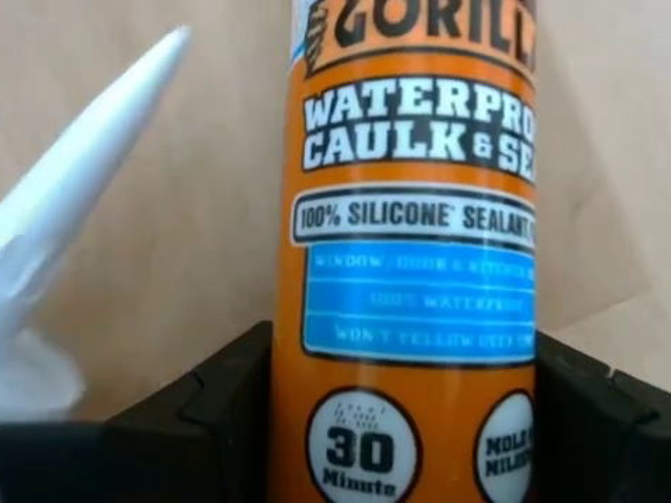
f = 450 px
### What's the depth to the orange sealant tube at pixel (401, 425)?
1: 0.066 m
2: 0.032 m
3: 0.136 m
1

